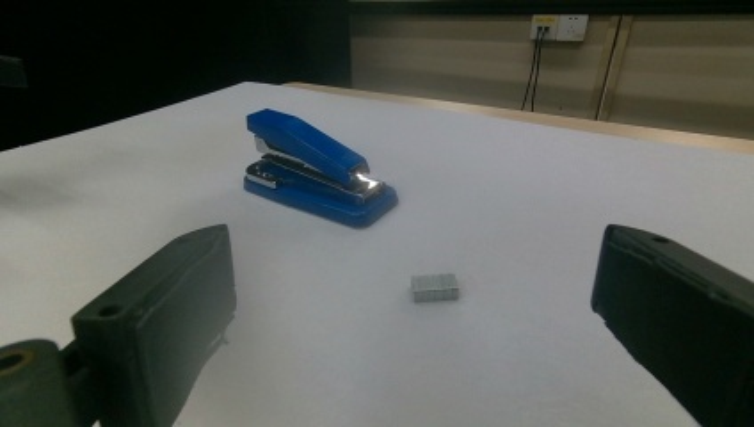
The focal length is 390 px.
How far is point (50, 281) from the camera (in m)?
0.239
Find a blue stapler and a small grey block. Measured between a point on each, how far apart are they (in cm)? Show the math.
Blue stapler: pixel (306, 175), depth ≈ 29.6 cm
Small grey block: pixel (433, 287), depth ≈ 21.0 cm
Offset in the image plane ≈ 10.9 cm
Depth offset = 29.6 - 21.0 = 8.6 cm
Total distance = √(offset in the image plane² + depth offset²) = √(10.9² + 8.6²) = 13.9 cm
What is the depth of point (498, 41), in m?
1.393
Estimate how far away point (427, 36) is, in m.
1.507
